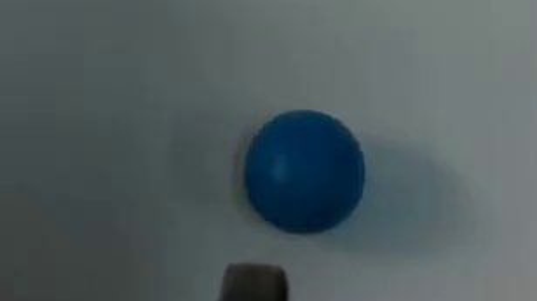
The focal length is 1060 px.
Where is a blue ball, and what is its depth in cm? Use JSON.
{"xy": [305, 173], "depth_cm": 36.0}
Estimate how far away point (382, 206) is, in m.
0.399
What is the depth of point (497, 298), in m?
0.391
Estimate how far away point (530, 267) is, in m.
0.395
